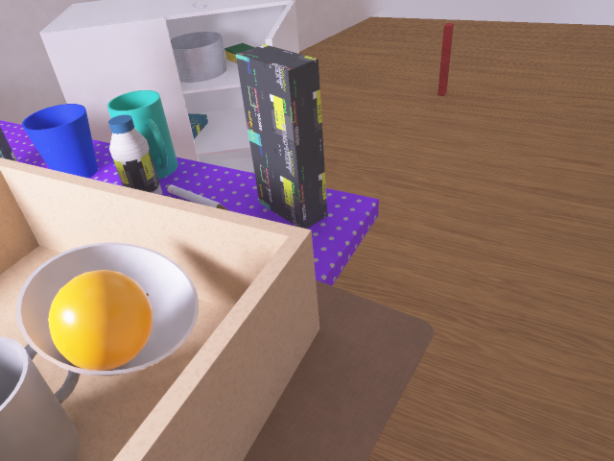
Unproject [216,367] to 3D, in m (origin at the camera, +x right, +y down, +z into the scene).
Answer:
(-0.057, 0.086, 0.308)

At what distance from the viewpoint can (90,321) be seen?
31.7cm

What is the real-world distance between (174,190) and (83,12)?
1013 mm

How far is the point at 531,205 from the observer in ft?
7.142

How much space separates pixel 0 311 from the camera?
1.707 ft

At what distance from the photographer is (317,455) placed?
0.376 m

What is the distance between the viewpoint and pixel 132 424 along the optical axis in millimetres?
402

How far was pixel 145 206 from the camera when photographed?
46.2cm

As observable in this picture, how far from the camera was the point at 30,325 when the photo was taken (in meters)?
0.358

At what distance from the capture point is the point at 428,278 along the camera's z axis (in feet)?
6.117

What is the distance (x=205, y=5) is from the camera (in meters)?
1.284

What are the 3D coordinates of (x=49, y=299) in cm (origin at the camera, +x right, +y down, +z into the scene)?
(-21.0, 5.6, 39.1)

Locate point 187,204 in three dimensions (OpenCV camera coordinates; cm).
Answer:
(-11.0, -2.4, 44.8)

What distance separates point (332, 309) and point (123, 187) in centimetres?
24.1

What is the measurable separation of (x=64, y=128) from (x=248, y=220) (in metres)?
0.413

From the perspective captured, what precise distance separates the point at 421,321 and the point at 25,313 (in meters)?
0.341
